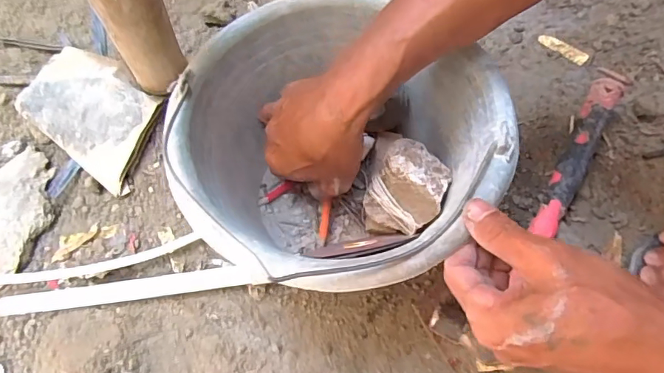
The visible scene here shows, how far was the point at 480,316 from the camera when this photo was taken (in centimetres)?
28.8

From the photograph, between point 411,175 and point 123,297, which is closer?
point 411,175

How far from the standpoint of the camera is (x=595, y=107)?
0.500 metres

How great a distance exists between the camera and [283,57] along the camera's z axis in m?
0.453

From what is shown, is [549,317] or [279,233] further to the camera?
[279,233]

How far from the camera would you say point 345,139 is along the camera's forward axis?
35.8cm

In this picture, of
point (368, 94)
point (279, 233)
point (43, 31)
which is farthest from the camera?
point (43, 31)

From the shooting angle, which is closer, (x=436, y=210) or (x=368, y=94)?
(x=368, y=94)

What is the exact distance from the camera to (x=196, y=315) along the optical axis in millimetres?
496

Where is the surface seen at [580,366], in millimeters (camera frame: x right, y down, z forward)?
(131, 95, 257)

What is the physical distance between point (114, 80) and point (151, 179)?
0.124 m

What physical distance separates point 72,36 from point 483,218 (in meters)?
0.568

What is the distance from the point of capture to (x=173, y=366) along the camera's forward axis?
47.6 centimetres

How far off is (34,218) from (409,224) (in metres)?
0.408

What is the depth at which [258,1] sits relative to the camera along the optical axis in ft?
2.036

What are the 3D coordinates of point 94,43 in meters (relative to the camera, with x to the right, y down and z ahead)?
(-0.304, -0.182, 0.618)

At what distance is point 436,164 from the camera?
0.413m

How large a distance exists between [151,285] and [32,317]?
4.81 inches

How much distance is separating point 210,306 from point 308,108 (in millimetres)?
246

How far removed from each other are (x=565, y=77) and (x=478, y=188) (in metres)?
0.304

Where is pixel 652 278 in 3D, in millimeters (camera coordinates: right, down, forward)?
(297, 85, 455)

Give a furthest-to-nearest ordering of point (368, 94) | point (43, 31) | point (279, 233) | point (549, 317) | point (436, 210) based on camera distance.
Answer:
point (43, 31), point (279, 233), point (436, 210), point (368, 94), point (549, 317)

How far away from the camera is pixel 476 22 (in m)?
0.322
